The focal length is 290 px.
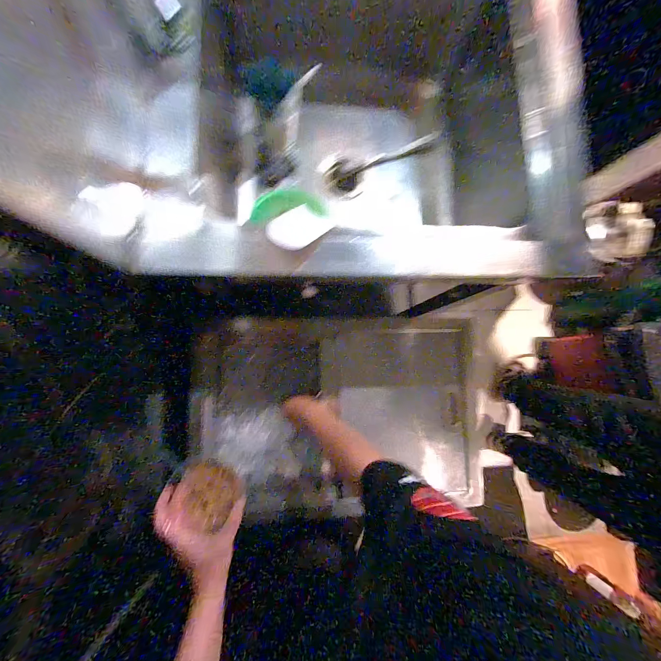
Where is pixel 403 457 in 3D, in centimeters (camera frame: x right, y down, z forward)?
(16.8, 29.2, 67.0)

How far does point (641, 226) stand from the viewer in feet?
3.392

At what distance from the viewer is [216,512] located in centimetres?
44.4

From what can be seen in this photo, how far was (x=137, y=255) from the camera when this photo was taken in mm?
405

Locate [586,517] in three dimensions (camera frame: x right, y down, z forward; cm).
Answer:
(105.2, 77.1, 119.6)

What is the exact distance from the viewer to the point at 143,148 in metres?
0.384

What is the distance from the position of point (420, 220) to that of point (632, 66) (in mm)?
390

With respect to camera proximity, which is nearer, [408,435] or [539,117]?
[539,117]

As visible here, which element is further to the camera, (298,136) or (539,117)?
(298,136)

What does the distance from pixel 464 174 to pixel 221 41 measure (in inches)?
21.09

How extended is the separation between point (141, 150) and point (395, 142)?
0.543m

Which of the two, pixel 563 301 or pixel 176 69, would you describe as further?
pixel 563 301

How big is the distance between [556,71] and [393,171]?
32.4 centimetres

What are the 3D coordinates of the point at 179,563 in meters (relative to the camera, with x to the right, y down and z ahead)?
(-0.207, 0.320, 0.400)

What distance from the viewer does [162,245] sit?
0.458m

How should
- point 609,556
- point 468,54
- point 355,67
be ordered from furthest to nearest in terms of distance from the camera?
1. point 609,556
2. point 355,67
3. point 468,54

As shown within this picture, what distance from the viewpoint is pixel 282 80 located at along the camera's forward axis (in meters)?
0.591

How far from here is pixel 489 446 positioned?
1249 mm

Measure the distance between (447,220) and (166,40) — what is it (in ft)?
1.994

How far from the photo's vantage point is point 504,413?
129.5cm

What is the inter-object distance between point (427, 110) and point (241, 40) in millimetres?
396

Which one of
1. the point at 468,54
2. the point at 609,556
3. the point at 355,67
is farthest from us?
the point at 609,556

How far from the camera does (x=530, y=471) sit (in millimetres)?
1256
